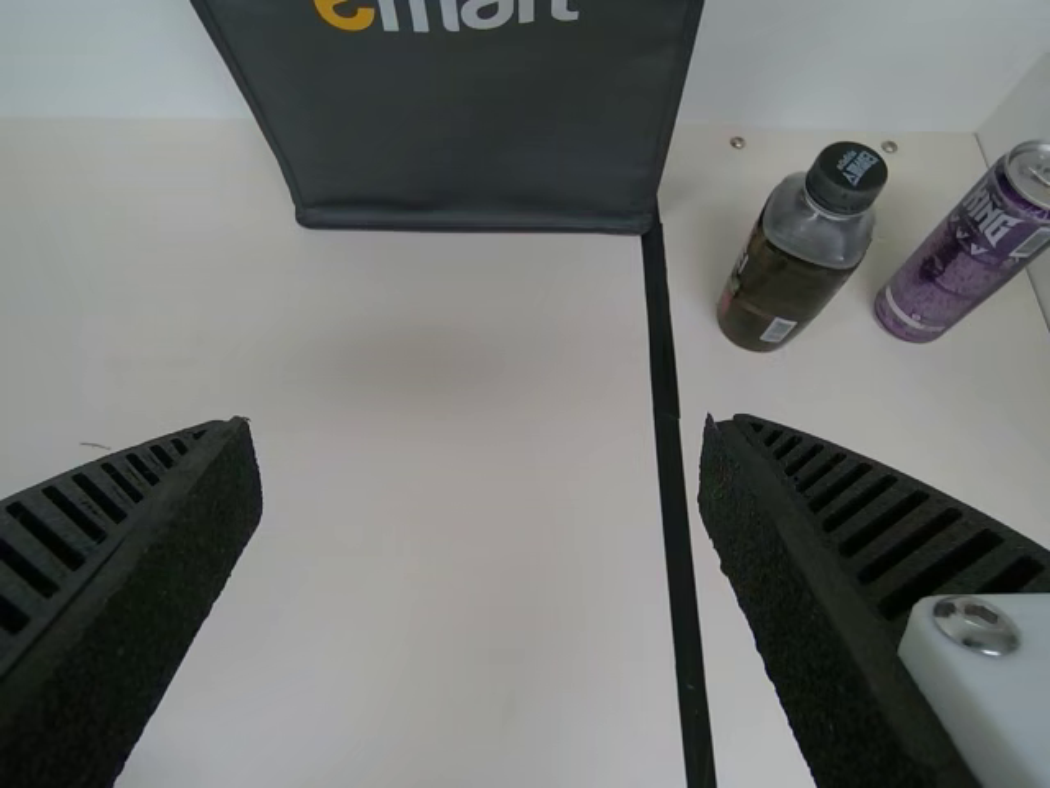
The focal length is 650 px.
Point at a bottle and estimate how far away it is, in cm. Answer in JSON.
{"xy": [811, 237], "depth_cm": 38.3}
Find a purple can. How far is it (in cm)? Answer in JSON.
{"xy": [993, 233], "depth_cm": 39.3}
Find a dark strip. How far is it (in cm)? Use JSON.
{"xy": [658, 302], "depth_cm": 51.6}
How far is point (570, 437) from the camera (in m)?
0.465
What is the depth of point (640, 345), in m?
0.499
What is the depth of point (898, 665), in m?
0.063
